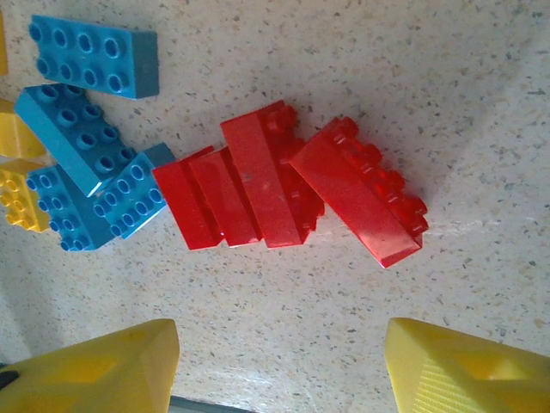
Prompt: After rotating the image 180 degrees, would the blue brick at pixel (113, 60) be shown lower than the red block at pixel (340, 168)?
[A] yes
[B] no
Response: [A] yes

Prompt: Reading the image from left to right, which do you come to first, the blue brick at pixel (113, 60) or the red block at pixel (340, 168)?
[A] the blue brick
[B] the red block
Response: [A] the blue brick

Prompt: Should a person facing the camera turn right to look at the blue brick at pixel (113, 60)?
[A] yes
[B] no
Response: [A] yes

